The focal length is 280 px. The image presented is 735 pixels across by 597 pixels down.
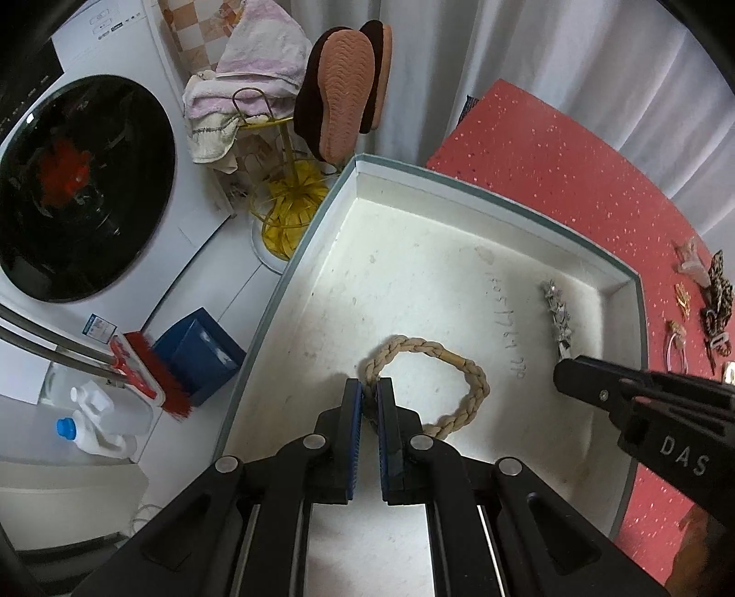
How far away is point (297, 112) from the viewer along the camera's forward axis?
1.157ft

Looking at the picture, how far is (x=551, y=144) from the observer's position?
0.233 m

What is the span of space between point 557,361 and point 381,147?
694mm

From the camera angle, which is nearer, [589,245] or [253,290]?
[589,245]

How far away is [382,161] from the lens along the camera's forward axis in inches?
5.69

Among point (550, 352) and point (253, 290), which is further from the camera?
point (253, 290)

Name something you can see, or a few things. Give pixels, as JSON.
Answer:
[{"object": "braided hair tie", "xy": [464, 368]}]

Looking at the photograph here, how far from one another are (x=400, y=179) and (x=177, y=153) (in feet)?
2.158

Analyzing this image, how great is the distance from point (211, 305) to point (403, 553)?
2.675ft

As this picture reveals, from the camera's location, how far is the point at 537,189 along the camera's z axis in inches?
7.78

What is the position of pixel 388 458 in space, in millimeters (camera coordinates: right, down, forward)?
(5, 41, 74)

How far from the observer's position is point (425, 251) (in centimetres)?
16.0

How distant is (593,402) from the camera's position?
0.100 m

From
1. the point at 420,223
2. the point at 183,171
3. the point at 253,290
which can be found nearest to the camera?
the point at 420,223

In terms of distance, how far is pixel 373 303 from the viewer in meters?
0.147

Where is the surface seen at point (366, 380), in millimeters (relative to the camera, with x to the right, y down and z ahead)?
(-2, 31, 130)

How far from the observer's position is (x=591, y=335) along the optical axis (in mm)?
148

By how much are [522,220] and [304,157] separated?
0.793 metres
